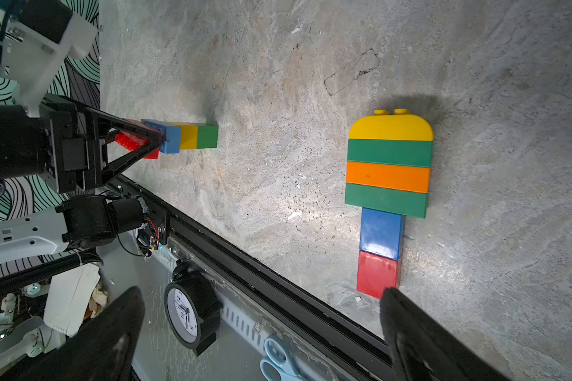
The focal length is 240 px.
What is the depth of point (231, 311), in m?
0.38
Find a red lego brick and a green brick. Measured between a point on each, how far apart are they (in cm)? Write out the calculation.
Red lego brick: pixel (378, 270), depth ≈ 21.3 cm
Green brick: pixel (392, 201), depth ≈ 20.1 cm
Gap in the image plane ≈ 6.0 cm
Depth gap = 21.3 - 20.1 = 1.2 cm
Distance = √(gap in the image plane² + depth gap²) = √(6.0² + 1.2²) = 6.1 cm
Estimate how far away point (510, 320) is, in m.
0.19
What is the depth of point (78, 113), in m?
0.21
